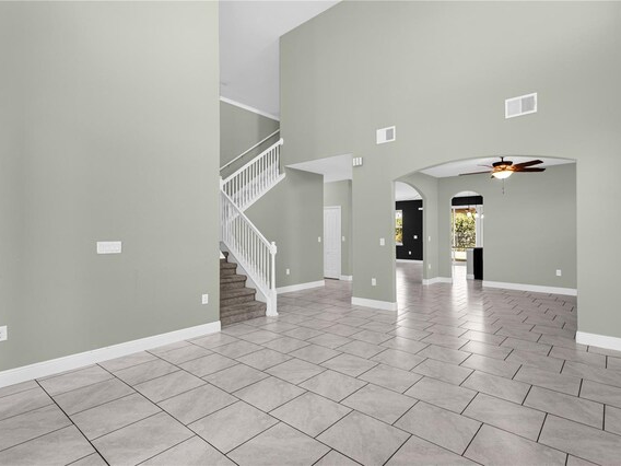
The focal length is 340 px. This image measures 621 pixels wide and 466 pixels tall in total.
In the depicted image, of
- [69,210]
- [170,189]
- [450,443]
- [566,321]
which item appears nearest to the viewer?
[450,443]

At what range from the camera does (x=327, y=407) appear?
2777 millimetres

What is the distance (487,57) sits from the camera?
5037 mm

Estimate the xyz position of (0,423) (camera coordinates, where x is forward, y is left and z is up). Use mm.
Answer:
(2634, 2375, -1463)

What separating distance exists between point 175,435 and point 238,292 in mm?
3570

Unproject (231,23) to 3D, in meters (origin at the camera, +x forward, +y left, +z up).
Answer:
(7.24, 1.69, 4.48)

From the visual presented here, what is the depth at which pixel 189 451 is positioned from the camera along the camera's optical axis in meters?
2.23

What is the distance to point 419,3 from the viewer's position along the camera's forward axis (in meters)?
5.77

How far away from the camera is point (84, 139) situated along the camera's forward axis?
379 centimetres

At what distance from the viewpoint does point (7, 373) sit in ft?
10.8

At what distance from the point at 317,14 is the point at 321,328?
257 inches

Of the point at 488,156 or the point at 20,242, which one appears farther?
the point at 488,156

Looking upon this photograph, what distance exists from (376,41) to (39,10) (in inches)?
201

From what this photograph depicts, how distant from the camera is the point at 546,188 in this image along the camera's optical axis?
26.3 feet

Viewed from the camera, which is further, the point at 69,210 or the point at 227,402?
the point at 69,210

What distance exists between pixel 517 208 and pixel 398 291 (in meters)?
3.71

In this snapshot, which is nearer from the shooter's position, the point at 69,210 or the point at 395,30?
the point at 69,210

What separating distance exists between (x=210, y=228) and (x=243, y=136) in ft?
19.1

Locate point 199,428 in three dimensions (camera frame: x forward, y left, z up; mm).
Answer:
(2506, 819, -1443)

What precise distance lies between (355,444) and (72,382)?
285 centimetres

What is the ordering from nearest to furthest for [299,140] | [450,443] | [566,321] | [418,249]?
[450,443] < [566,321] < [299,140] < [418,249]

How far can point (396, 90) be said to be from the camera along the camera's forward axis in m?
6.07

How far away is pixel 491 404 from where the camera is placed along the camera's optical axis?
9.09ft
